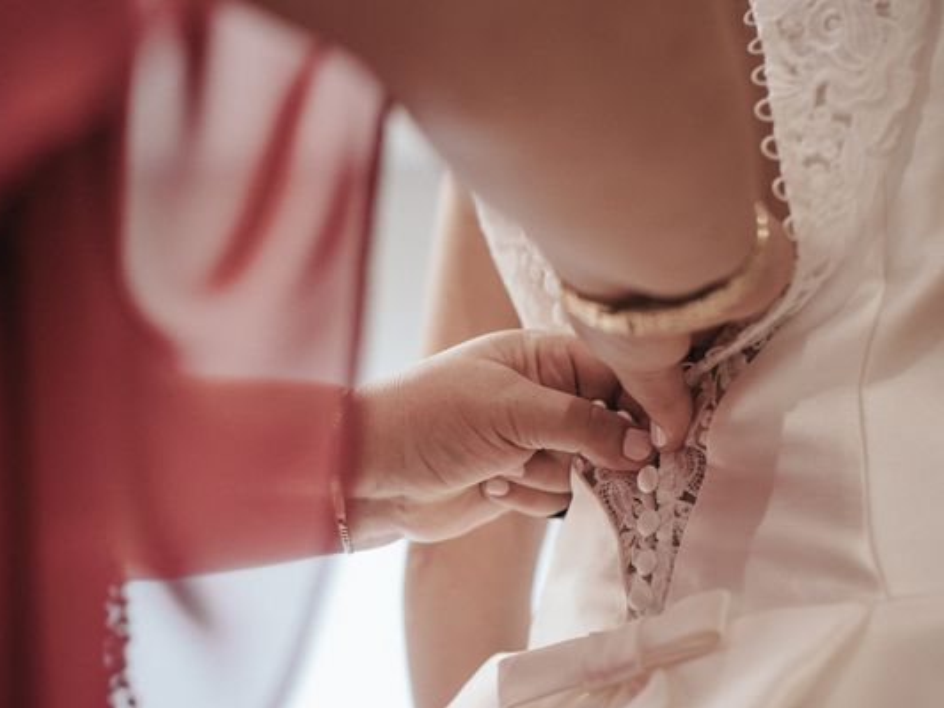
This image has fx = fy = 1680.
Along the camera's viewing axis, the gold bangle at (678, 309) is 60 centimetres out.
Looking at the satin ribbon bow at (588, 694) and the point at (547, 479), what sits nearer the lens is the satin ribbon bow at (588, 694).
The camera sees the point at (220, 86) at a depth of 54 centimetres.
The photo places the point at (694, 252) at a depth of 57 centimetres.
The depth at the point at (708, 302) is 60 centimetres.
